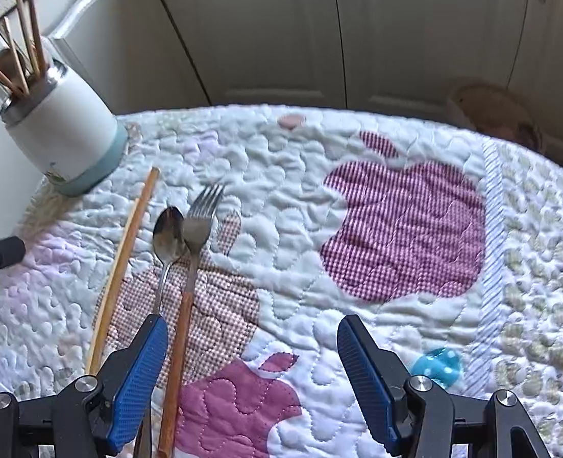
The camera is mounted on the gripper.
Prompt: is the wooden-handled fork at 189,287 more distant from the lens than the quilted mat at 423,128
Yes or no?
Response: no

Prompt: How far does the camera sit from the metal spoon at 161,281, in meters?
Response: Measured from the camera, the metal spoon at 161,281 is 0.217 meters away.

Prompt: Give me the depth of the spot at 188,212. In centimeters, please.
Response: Seen from the camera, the spot at 188,212 lies at a depth of 24.0 centimeters.

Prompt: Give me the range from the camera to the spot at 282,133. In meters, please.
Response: The distance between the lens and the spot at 282,133 is 0.264 meters.

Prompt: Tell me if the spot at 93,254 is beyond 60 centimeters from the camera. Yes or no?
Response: no

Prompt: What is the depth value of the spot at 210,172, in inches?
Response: The spot at 210,172 lies at roughly 10.4 inches from the camera.

